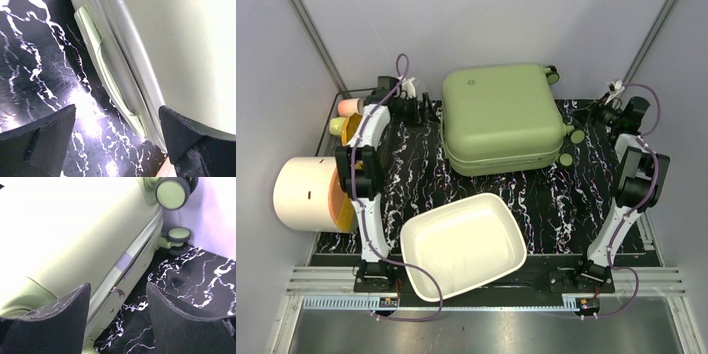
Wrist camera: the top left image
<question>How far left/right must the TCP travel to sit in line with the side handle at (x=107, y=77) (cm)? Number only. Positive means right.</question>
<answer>-1.5</answer>
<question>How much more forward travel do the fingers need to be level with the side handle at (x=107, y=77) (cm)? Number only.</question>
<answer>6.4</answer>
